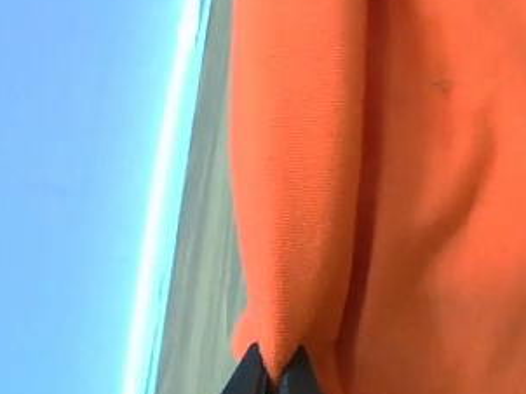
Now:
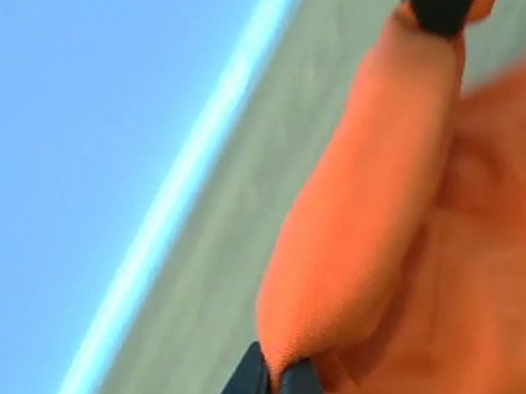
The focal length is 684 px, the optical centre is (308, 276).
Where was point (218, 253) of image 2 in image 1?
[227, 234]
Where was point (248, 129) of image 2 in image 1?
[214, 55]
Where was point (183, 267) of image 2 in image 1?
[191, 262]
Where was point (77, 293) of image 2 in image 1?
[79, 328]
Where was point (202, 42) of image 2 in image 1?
out of view
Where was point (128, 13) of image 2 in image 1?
out of view
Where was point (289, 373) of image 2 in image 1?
on the gripper
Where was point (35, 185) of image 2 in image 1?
out of view
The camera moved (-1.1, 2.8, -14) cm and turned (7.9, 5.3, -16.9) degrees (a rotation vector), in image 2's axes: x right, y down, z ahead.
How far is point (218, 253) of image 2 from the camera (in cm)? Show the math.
Match in image 1: (227, 234)
Lens distortion: small
Without the rotation = (227, 234) rotated by (-7.9, -5.3, 16.9) degrees = (165, 296)
Parallax in x = 165 - 218 = -53 px
Pixels from centre = 165 - 308 = -143 px
Depth = (focal length * move right - pixels from centre * move ahead) / parallax = (684 * (-1.1) - (-143) * (-14)) / (-53) = (-752.4 - 2002) / (-53) = -2754.4 / (-53) = 52.0 cm
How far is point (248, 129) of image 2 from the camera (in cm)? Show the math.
Match in image 1: (214, 55)
Lens distortion: small
Without the rotation = (214, 55) rotated by (-7.9, -5.3, 16.9) degrees = (208, 126)
Parallax in x = 208 - 248 = -40 px
Pixels from centre = 208 - 308 = -100 px
Depth = (focal length * move right - pixels from centre * move ahead) / parallax = (684 * (-1.1) - (-100) * (-14)) / (-40) = (-752.4 - 1400) / (-40) = -2152.4 / (-40) = 53.8 cm
